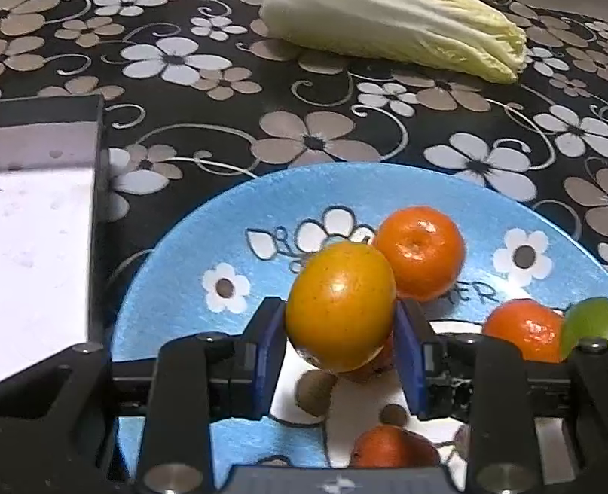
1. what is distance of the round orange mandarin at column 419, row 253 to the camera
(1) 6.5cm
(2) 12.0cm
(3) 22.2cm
3
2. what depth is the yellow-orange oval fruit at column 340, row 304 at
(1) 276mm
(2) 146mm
2
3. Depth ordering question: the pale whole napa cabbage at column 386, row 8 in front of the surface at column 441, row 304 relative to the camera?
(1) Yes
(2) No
2
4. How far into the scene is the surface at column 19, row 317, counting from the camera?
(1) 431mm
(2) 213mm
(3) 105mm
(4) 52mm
2
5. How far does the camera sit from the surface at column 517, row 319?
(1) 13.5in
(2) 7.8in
2
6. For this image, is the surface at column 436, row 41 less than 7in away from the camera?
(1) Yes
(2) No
2
